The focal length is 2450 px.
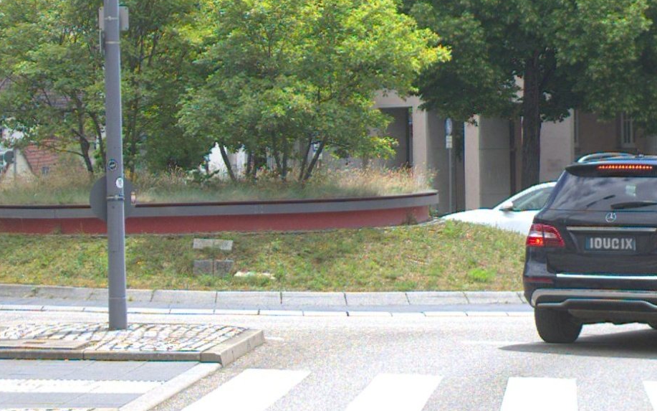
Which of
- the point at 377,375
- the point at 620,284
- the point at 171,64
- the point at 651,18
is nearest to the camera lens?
the point at 377,375

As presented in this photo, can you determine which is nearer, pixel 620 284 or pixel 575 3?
pixel 620 284

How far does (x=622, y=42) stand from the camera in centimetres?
5404

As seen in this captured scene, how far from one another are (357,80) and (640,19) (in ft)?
72.4

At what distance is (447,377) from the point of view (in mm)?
18706

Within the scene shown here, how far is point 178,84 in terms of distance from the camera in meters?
34.5

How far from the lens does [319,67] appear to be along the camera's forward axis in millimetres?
32804

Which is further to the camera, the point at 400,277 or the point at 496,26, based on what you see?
the point at 496,26

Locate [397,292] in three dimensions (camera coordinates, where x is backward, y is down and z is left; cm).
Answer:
(-3001, 106, -85)

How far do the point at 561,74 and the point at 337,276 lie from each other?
29.1m

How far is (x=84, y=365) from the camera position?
61.7ft

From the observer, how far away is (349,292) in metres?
29.9

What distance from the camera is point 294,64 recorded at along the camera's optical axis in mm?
32423

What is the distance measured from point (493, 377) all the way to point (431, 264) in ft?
39.9

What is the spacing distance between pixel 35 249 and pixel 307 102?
157 inches

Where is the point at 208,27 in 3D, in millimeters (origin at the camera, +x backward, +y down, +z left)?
(-33638, -2415, 1645)

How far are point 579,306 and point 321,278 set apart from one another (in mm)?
9051

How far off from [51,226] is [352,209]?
399 centimetres

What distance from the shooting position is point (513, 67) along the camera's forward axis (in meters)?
55.5

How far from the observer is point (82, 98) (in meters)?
33.3

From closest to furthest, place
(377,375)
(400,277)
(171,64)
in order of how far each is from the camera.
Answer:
(377,375)
(400,277)
(171,64)

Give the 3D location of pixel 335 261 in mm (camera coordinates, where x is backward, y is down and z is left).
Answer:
(-31000, 697, -92)
